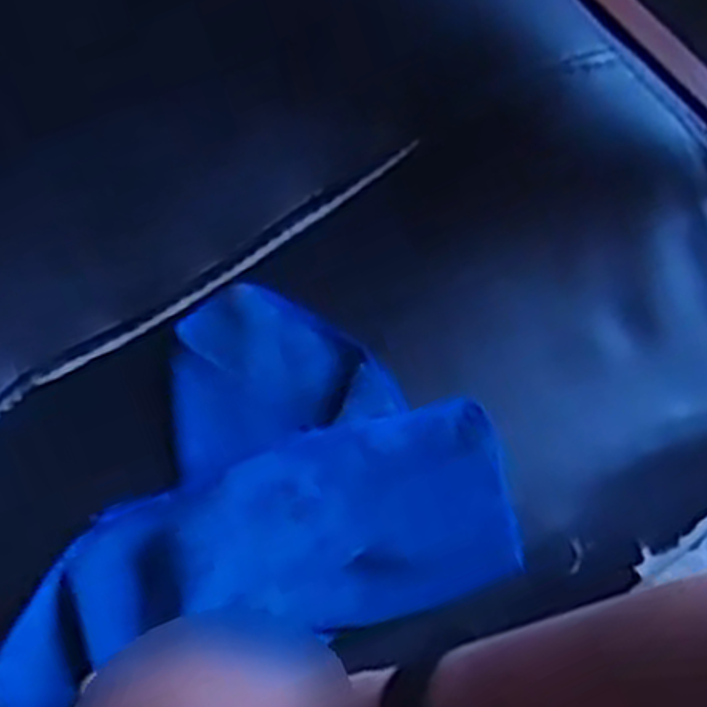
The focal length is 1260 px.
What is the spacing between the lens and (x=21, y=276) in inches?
25.79

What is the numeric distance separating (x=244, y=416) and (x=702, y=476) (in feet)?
0.769

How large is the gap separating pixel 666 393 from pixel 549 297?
7.6 centimetres

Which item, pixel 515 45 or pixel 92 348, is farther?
pixel 515 45

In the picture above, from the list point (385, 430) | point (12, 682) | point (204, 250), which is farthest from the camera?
point (204, 250)

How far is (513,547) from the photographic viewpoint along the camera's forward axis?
0.593 m

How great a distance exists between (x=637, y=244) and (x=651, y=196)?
0.109 feet

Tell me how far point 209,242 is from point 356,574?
0.652 feet

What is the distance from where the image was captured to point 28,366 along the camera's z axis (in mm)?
618

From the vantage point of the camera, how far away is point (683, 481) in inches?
25.20

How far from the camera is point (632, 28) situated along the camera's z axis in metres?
0.712

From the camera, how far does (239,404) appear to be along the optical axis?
0.599 metres

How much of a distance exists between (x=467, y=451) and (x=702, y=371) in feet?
0.427

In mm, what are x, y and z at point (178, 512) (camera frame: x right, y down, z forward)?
(-78, 71, 558)

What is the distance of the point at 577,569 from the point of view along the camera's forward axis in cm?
61.1

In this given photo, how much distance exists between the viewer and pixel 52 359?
24.04 inches

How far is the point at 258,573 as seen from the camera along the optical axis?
553 millimetres

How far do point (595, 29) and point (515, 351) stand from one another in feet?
0.630

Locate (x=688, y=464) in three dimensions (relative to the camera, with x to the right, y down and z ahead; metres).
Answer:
(0.168, 0.056, 0.639)

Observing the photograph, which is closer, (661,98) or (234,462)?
(234,462)

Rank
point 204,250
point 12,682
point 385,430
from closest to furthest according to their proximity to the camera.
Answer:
point 12,682
point 385,430
point 204,250

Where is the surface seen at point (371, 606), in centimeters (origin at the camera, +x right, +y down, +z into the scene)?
(0.8, 11.3, 56.0)

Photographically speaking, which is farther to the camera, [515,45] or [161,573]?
[515,45]
